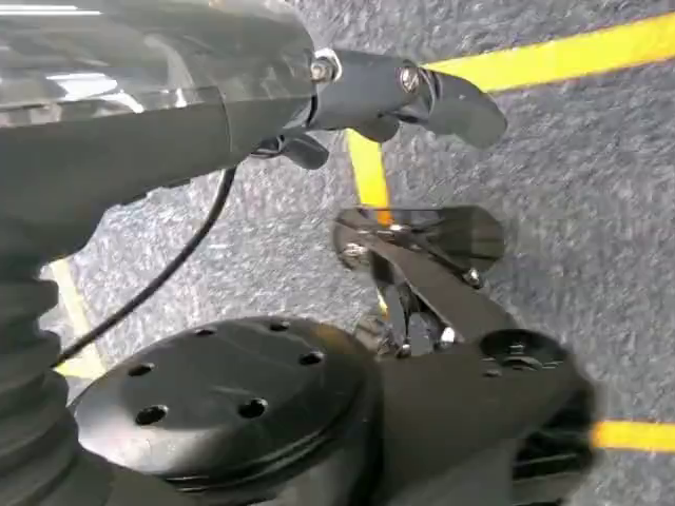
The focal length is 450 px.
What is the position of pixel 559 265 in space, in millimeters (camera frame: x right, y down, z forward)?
(149, 8, 296)

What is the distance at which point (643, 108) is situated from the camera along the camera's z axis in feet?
0.83

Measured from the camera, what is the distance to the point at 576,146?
272 millimetres

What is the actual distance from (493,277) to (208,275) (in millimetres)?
253

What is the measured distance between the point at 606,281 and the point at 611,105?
0.365 feet

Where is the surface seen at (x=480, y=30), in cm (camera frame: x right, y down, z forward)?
(8.8, -13.8, 27.5)

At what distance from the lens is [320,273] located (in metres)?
0.37

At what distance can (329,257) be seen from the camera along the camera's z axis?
36.5cm

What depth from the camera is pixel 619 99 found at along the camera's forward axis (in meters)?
0.26

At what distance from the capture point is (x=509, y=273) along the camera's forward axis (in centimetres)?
31.1

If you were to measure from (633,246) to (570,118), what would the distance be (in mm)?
90

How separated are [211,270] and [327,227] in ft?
0.42

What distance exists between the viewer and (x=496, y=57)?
27.5 cm

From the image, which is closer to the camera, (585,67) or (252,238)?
(585,67)

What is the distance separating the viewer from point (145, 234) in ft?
1.44

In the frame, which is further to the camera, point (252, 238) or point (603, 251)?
point (252, 238)

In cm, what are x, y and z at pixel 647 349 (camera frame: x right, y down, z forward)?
(20.6, 6.5, 28.8)

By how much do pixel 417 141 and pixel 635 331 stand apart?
194 millimetres

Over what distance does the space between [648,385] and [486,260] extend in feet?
0.46

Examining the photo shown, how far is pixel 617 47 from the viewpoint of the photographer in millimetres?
249
